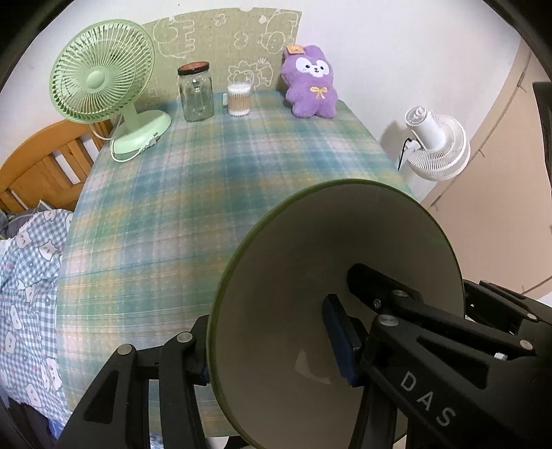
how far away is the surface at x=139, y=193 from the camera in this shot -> 311 mm or so.
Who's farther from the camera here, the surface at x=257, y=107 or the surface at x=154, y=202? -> That would be the surface at x=257, y=107.
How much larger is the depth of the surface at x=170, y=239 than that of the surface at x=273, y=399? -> by 199 mm
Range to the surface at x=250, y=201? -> Roughly 321 mm from the viewpoint.
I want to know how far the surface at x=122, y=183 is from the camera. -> Around 318 mm.
